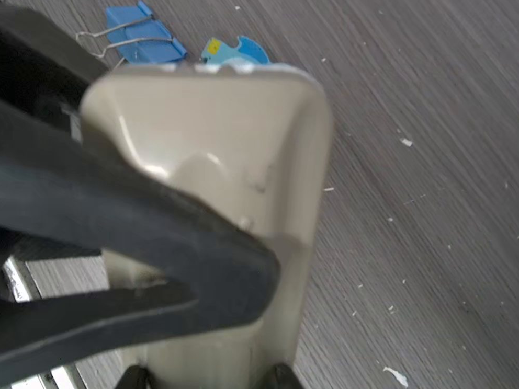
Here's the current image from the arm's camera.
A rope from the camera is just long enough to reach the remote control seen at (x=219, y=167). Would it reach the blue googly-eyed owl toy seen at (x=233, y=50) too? no
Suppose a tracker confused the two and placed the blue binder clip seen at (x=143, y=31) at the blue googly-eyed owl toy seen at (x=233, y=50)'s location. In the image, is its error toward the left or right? right
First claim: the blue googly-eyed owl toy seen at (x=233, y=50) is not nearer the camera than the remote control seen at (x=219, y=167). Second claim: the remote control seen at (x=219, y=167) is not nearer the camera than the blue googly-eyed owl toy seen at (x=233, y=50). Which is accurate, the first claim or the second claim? the first claim
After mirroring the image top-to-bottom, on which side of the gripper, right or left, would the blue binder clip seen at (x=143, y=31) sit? left
